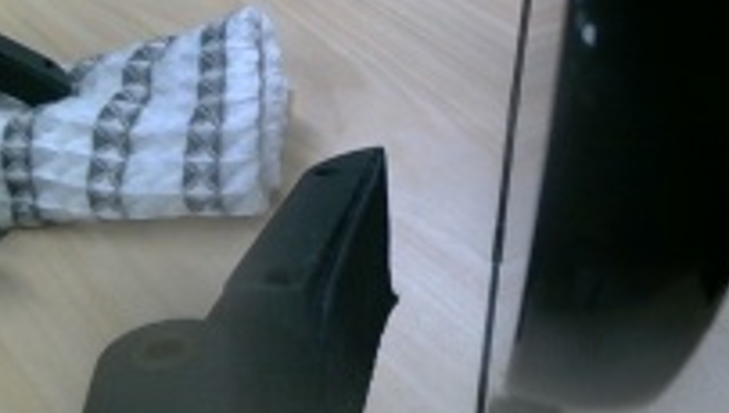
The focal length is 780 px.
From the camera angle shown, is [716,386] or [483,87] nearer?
[716,386]

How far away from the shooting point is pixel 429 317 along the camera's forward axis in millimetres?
249

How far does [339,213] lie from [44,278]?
23.4 cm

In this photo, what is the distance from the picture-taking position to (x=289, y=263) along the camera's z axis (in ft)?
0.261

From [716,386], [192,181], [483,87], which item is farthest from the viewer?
[483,87]

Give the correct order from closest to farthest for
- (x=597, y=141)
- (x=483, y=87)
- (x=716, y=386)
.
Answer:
(x=597, y=141)
(x=716, y=386)
(x=483, y=87)

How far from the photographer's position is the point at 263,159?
0.274m

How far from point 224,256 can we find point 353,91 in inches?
3.15

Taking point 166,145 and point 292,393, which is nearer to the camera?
point 292,393

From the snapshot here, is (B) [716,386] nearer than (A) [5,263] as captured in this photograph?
Yes

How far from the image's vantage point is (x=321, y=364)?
0.252 feet

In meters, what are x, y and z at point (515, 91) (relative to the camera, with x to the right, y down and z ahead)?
(0.055, -0.042, 0.278)

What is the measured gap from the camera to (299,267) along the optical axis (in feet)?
0.256

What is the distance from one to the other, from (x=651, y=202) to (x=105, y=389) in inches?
1.87

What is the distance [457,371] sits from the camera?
0.238m

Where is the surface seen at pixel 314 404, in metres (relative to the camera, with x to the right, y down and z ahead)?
(-0.004, 0.019, 0.078)

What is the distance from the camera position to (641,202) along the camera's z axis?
65 mm

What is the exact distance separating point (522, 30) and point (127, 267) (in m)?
0.167

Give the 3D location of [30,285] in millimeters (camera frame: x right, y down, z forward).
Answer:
(-113, 27, 296)

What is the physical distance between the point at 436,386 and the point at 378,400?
1.8cm

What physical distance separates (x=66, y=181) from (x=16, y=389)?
69mm

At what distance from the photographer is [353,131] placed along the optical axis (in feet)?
0.974

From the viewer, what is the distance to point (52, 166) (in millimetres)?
291
